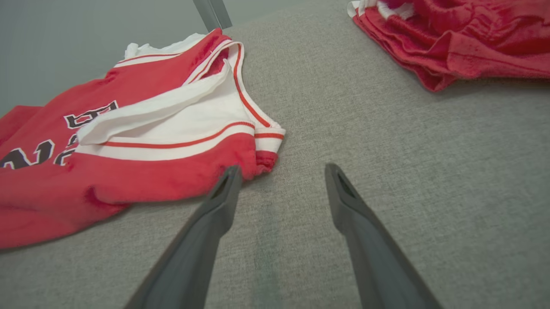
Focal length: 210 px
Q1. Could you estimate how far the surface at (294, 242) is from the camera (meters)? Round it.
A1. Roughly 0.12 meters.

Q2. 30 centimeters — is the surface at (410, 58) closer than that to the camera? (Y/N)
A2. Y.

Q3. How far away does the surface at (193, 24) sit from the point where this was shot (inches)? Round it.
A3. Around 22 inches.

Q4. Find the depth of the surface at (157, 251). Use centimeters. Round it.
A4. Close to 13 centimeters.

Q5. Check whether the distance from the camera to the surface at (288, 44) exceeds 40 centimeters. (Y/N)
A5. N.

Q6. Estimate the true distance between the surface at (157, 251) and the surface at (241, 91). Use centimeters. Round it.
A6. It's about 13 centimeters.

